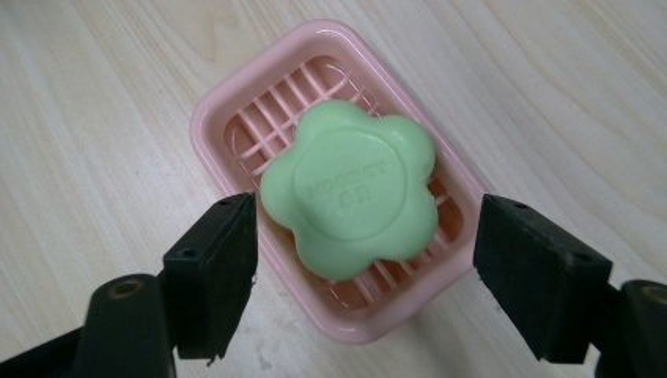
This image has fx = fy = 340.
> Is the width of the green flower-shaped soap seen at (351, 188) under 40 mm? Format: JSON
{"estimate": false}
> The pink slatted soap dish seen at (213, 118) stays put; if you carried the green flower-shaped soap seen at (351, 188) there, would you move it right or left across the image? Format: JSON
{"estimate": "left"}
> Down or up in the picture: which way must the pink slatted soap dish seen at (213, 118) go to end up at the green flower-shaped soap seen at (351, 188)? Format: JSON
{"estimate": "down"}
